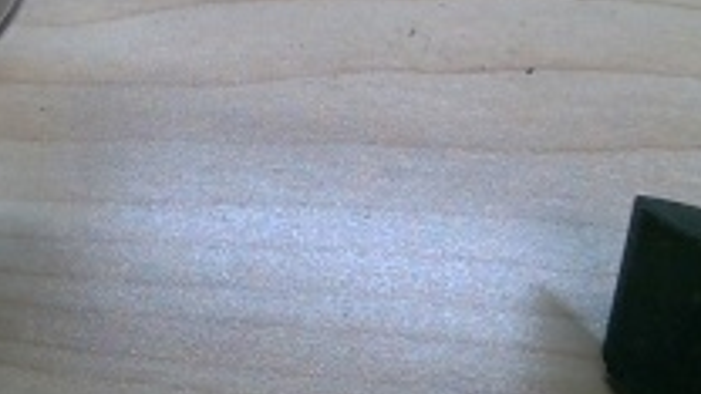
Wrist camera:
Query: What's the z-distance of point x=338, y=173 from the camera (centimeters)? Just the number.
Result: 14
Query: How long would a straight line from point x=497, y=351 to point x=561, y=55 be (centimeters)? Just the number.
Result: 7
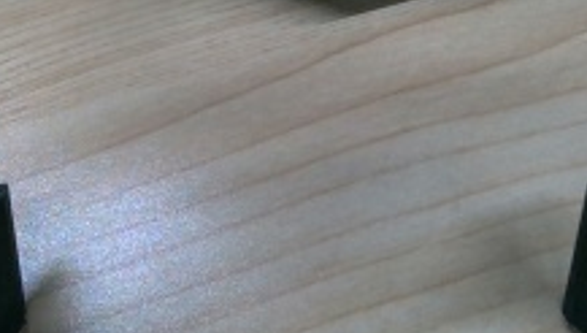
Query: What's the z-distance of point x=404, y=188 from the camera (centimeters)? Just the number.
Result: 14
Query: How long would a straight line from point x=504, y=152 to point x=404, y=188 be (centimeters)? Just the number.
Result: 3
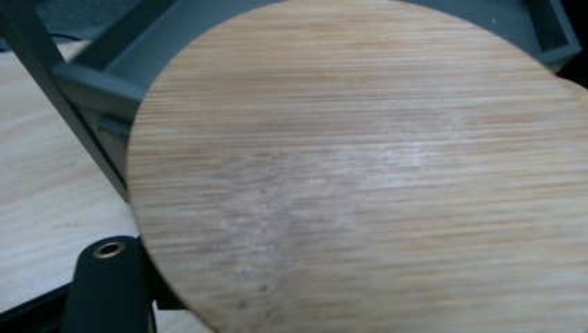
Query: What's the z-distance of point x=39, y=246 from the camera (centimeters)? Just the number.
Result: 22
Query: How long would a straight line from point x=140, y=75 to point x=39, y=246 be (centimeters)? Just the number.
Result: 16
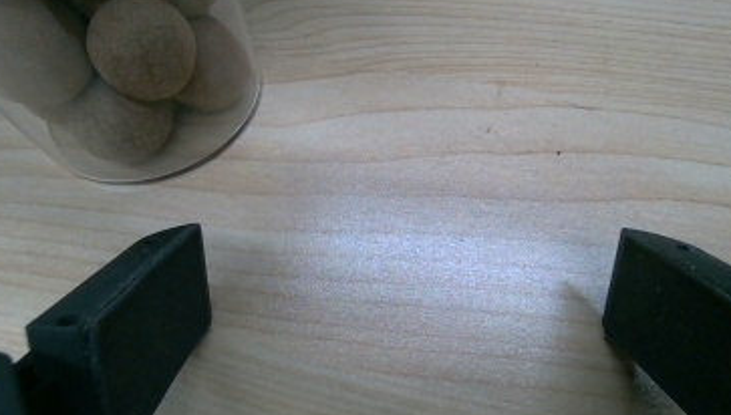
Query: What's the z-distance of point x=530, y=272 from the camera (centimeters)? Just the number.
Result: 13
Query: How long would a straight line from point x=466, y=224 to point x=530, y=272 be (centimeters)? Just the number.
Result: 2
